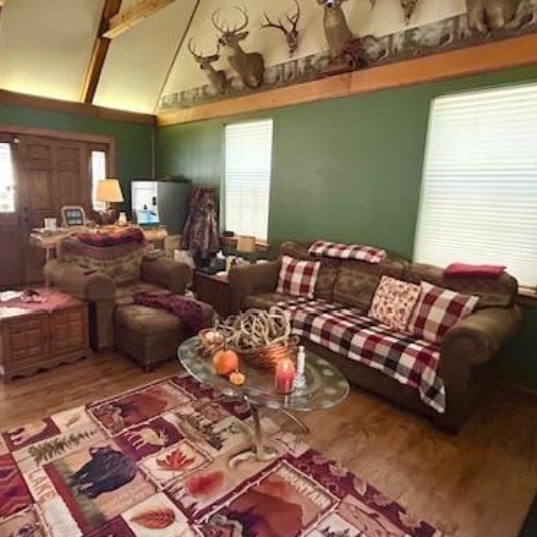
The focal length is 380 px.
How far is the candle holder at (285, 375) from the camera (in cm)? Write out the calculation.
Edges: (285, 358), (285, 394)
True size ≈ 17.7 cm
Size in pixels = 394 - 358 = 36 px
Depth = focal length * true size / size in pixels = 380 * 17.7 / 36 = 186.8 cm
